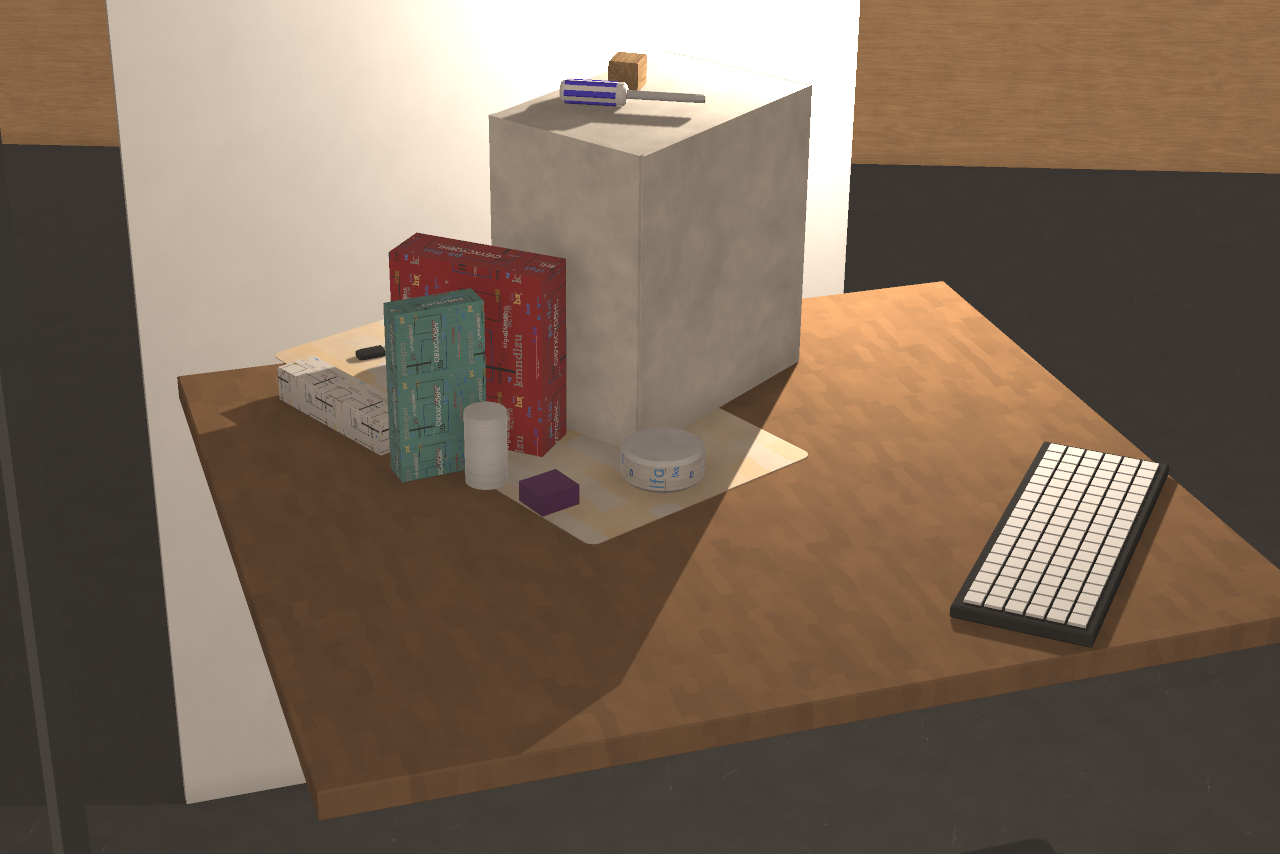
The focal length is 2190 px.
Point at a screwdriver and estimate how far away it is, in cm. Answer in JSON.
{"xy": [615, 93], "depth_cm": 223.8}
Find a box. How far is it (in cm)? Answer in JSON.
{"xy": [337, 401], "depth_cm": 228.3}
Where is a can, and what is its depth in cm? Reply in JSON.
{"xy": [662, 459], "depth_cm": 217.6}
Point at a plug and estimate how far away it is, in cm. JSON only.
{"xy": [370, 352], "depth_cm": 245.7}
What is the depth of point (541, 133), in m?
2.188
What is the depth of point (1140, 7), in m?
5.215
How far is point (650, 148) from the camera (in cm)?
213.9
